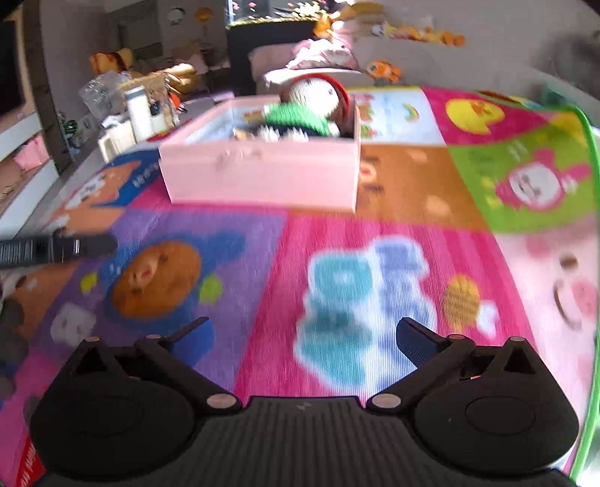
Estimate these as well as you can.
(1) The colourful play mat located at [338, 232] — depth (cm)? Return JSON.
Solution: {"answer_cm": 22.5}
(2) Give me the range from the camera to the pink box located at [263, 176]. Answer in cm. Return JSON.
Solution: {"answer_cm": 23.4}
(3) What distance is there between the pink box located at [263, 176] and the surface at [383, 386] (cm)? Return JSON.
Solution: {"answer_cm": 18.7}
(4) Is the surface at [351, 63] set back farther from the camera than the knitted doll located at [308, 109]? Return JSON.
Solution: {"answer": true}
